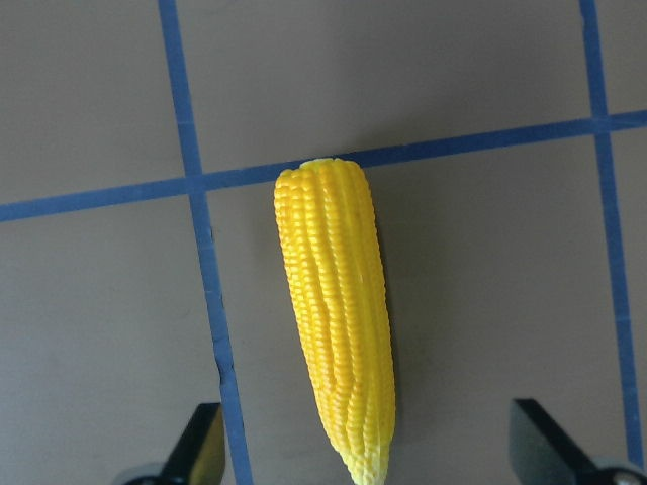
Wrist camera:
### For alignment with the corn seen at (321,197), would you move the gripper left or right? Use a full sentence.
To center on the corn seen at (321,197), the arm must translate left.

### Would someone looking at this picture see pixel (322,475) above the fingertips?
No.

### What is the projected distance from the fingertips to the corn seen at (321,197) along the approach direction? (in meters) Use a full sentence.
Along the gripper's pointing direction, the corn seen at (321,197) lies ahead of the fingertips by 0.074 meters.

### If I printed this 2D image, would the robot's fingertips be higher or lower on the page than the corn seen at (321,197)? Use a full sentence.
The robot's fingertips are lower in the 2D image.

